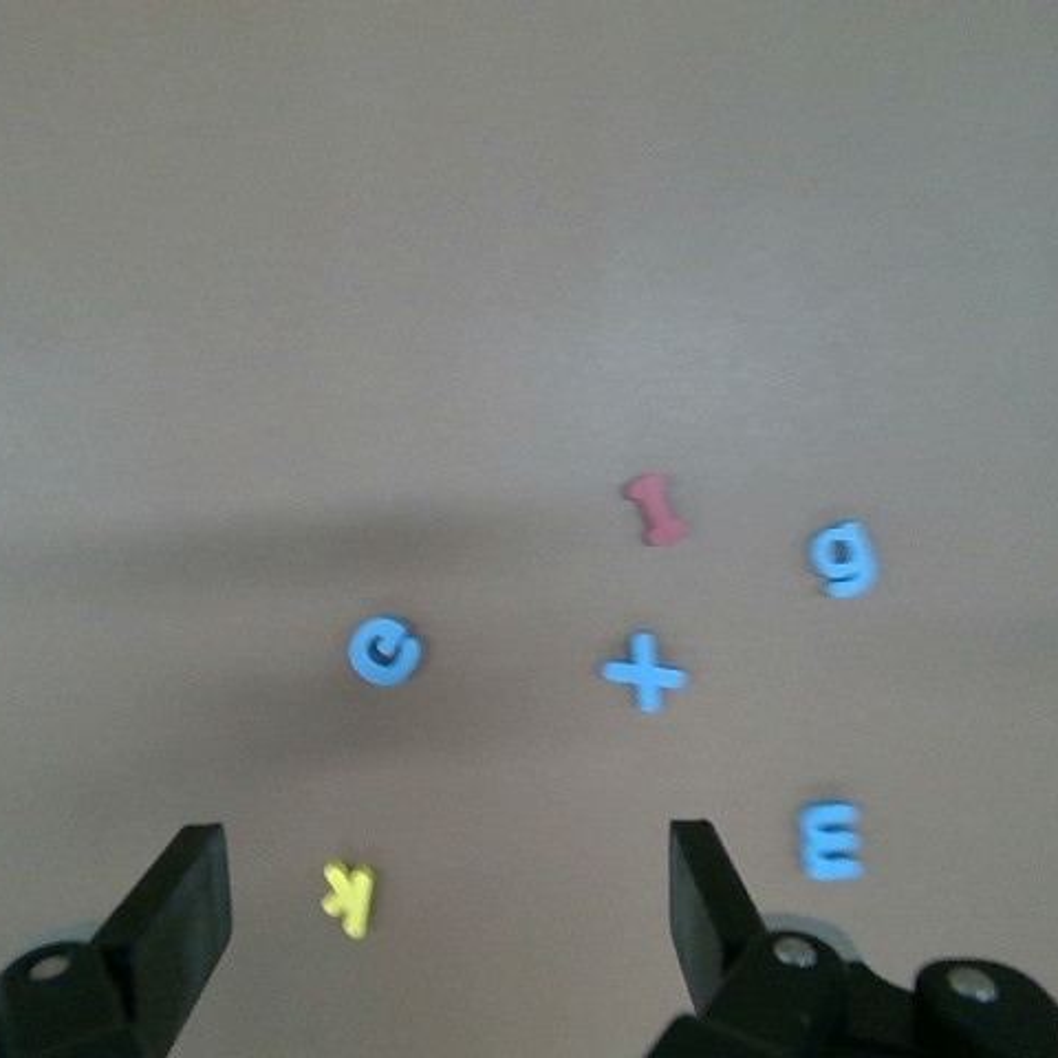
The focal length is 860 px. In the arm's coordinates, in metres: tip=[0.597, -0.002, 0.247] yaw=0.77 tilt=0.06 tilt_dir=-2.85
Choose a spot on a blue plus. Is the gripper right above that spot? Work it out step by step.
Blue plus: pixel (649, 677)
Where the gripper would land: (507, 614)
Gap right in the picture ≈ 0.066 m
Gap up in the picture ≈ -0.029 m
Picture right, in the arm's axes = (cos(yaw), sin(yaw)) = (cos(0.77), sin(0.77)) = (0.718, 0.696)
Picture up, in the arm's axes = (-sin(yaw), cos(yaw)) = (-0.696, 0.718)
Move = gap right * picture right + gap up * picture up = 0.066 * (0.718, 0.696) + (-0.029) * (-0.696, 0.718) = (0.068, 0.025) m
Target = tip + move = (0.597, -0.002) + (0.068, 0.025) = (0.665, 0.023) m
Length of the move = sqrt(0.068^2 + 0.025^2) = 0.072 m
Lined up (within 0.02 m)? 0.072 >= 0.02, so no
